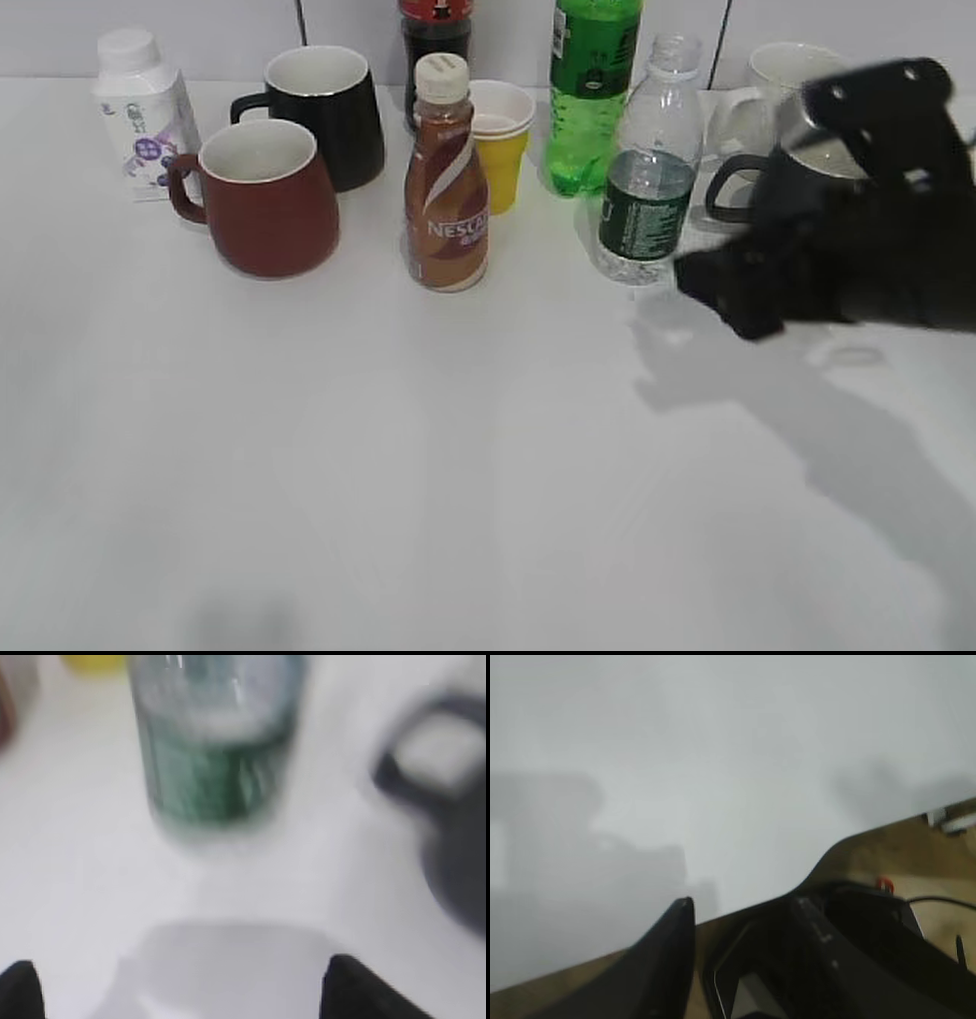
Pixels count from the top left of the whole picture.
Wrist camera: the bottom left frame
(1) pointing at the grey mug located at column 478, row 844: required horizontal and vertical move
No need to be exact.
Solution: 10 cm right and 1 cm up
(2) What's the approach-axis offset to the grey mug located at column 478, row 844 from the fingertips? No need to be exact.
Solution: about 7 cm
